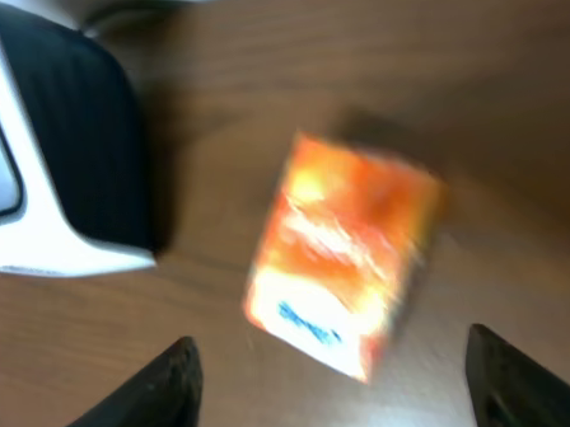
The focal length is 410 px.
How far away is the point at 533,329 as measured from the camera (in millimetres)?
133

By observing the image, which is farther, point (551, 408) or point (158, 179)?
point (158, 179)

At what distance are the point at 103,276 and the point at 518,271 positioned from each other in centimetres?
21.7

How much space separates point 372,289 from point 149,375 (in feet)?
0.256

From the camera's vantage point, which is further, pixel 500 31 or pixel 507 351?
pixel 500 31

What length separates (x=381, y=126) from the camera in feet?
0.542

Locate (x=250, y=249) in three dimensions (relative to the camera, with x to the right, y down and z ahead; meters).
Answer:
(-0.016, 0.017, 0.196)

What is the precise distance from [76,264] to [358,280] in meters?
0.139

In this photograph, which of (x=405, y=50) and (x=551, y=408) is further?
(x=405, y=50)

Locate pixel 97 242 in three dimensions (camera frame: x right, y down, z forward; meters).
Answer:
(-0.082, 0.013, 0.190)

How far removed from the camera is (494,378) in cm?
7.8

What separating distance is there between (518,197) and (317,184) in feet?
0.233

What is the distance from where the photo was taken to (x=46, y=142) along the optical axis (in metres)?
0.177

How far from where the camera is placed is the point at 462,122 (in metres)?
0.149

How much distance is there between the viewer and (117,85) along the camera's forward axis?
0.222m

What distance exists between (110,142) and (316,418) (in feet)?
0.522

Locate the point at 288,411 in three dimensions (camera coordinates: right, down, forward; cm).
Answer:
(0.2, 8.7, 18.1)

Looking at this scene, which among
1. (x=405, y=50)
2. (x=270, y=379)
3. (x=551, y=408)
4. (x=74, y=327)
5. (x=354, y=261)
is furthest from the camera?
(x=74, y=327)

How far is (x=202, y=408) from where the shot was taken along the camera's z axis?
0.206 m

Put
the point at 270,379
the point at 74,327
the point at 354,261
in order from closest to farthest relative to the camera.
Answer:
the point at 354,261 → the point at 270,379 → the point at 74,327

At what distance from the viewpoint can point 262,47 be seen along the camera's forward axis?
0.198 m

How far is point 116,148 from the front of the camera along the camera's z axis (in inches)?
8.29

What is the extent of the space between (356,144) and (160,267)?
12.4 centimetres
